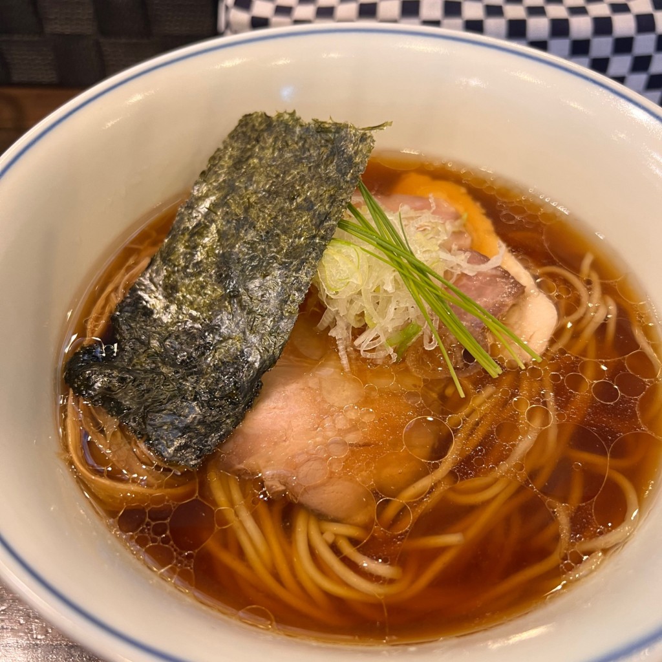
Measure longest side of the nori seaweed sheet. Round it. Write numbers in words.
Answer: Nine centimetres
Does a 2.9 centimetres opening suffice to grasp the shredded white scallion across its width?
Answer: No
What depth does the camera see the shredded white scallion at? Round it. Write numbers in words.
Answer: Twenty-two centimetres
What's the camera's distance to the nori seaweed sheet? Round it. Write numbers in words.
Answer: Twenty centimetres
